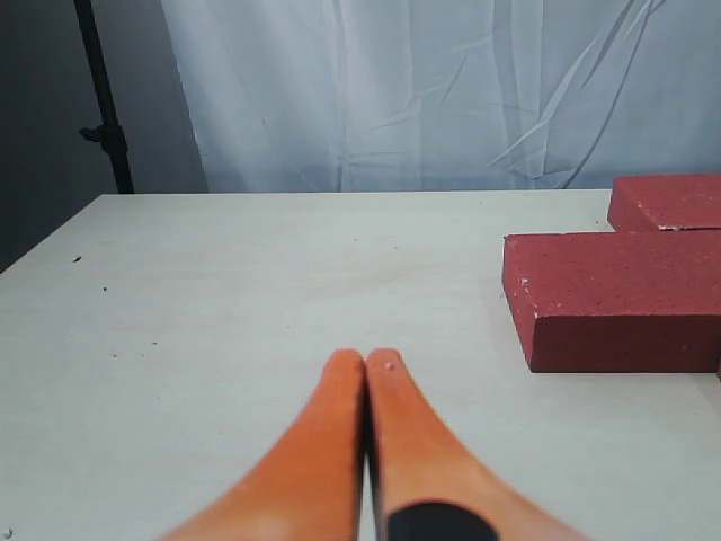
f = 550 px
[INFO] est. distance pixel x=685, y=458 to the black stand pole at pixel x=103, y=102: 73 centimeters
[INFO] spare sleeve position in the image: Not visible
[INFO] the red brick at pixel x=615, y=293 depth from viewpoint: 40 centimeters
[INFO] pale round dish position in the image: Pale round dish not found
